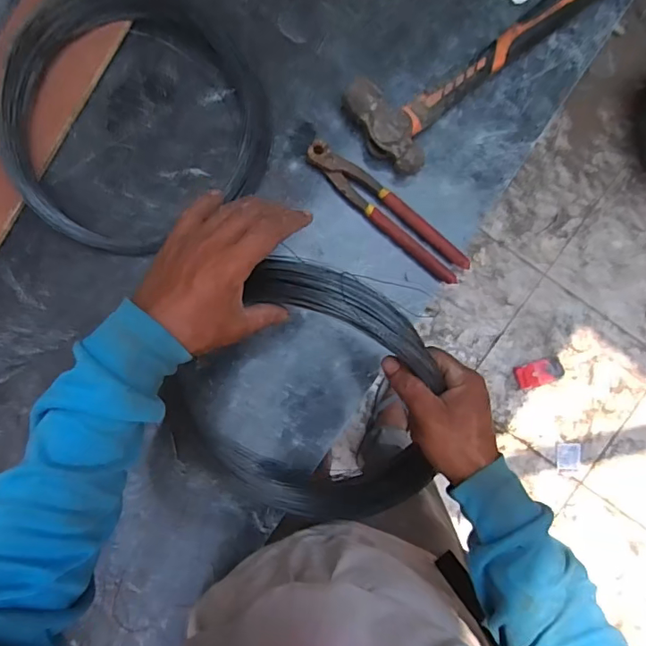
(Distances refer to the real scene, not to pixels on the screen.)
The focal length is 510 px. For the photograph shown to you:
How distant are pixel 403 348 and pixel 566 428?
45.24 inches

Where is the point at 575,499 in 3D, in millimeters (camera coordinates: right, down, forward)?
(655, 468, 1363)

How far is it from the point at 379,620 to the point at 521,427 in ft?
3.659

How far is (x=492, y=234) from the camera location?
140.1 centimetres

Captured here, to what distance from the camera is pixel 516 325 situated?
54.68 inches

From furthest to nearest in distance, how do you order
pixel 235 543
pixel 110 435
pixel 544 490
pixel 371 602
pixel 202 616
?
1. pixel 544 490
2. pixel 235 543
3. pixel 202 616
4. pixel 371 602
5. pixel 110 435

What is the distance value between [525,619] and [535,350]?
3.602 feet

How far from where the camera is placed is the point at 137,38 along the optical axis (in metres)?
0.589

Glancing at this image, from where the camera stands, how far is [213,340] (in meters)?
0.359

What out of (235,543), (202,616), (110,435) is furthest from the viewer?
(235,543)

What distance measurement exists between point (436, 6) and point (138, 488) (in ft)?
2.140

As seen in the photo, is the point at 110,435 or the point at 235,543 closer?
the point at 110,435

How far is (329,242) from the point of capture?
597mm

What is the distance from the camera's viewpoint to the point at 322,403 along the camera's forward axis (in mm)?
584

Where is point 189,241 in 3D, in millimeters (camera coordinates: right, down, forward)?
(-97, -58, 361)

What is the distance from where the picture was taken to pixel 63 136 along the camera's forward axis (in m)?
0.587

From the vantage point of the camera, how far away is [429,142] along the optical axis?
61.1 centimetres

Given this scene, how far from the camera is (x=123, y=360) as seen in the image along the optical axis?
0.325 metres

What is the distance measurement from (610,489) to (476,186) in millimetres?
1131

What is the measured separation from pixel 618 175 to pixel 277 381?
1.219 m

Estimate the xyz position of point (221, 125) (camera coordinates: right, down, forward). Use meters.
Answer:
(-0.122, -0.230, 0.605)

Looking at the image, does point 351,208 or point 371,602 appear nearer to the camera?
point 371,602

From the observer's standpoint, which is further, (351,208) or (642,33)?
(642,33)
